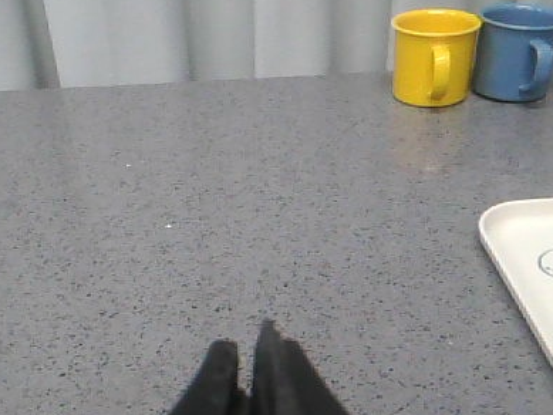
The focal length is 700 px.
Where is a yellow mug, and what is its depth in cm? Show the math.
Location: (435, 39)
Endpoints: (394, 57), (474, 57)
Size in pixels = 474 − 394 = 80 px
Physical size ≈ 6.8 cm
Depth = focal length × physical size ÷ size in pixels = 700 × 6.8 ÷ 80 = 59.5 cm
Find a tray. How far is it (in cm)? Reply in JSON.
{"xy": [552, 248], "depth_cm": 42.4}
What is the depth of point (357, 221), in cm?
46.6
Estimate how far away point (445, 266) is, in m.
0.417
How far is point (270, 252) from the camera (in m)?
0.439
